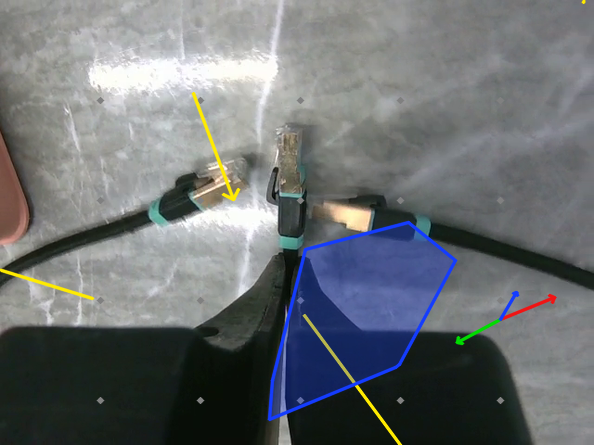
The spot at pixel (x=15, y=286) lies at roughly 18.0 centimeters from the camera.
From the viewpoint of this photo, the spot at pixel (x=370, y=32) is 11.5 centimeters away.
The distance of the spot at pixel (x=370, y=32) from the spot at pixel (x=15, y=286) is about 20.0 centimeters.
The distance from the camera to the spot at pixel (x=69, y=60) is 13.1 centimeters.
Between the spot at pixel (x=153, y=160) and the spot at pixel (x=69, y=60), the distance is 4.5 centimeters.
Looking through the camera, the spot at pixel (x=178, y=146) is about 13.9 centimeters away.
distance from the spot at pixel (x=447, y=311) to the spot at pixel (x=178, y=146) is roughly 12.8 centimeters
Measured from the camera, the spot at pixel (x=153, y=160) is 14.3 centimeters away.
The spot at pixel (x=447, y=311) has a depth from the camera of 15.3 centimeters.
